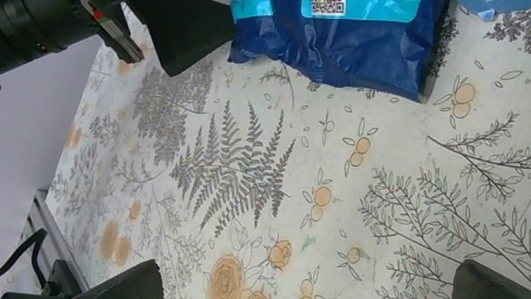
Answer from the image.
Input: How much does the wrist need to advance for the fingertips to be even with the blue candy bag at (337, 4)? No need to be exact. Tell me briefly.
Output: Approx. 16 cm.
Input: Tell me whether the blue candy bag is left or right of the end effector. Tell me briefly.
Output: Going by the photo, right.
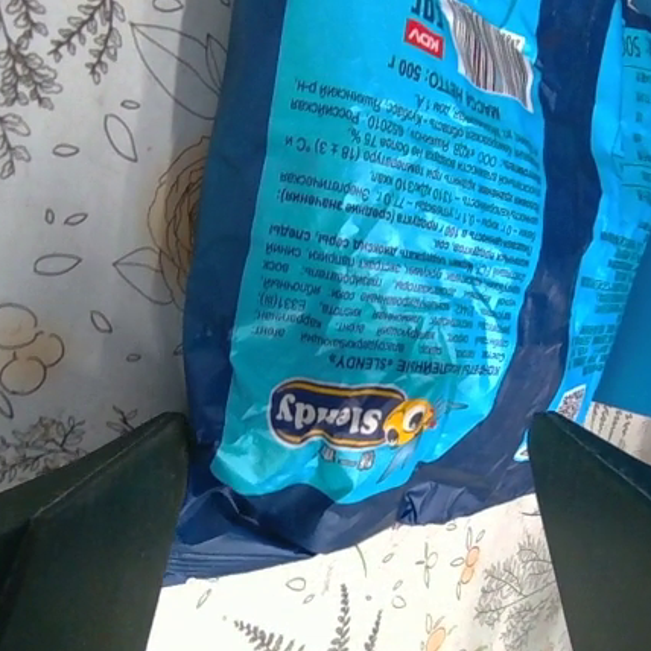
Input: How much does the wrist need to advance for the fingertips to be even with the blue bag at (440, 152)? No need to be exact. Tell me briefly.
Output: Approx. 4 cm.
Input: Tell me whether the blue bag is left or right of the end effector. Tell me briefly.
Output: Going by the photo, right.
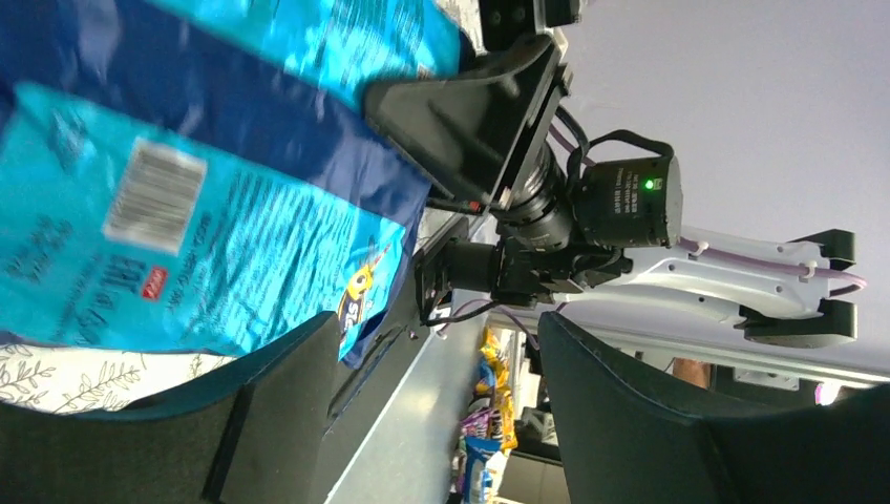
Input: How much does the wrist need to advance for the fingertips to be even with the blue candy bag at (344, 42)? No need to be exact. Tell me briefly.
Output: Approx. 9 cm.
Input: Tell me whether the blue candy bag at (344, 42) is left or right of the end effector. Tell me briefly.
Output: Going by the photo, left.
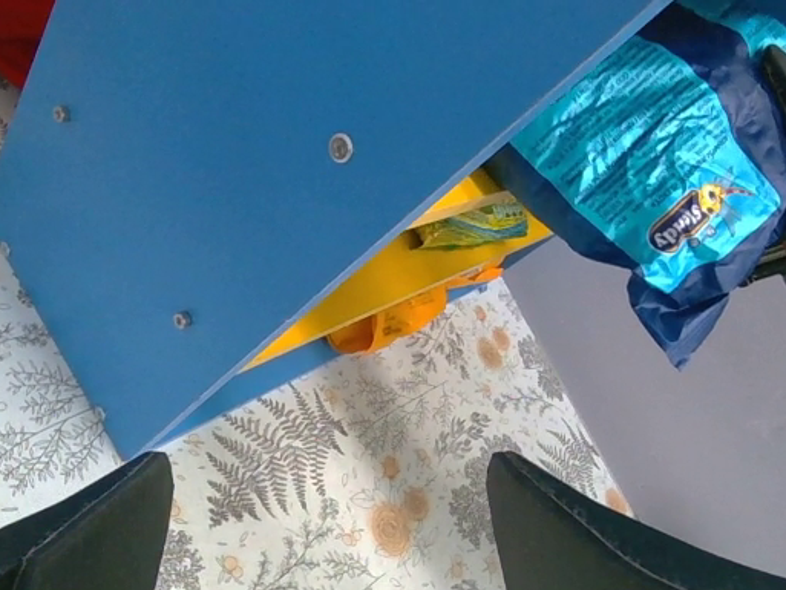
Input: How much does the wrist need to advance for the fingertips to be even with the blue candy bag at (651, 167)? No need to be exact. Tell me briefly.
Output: Approx. 15 cm.
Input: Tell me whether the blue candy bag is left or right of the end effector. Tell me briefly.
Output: Going by the photo, right.
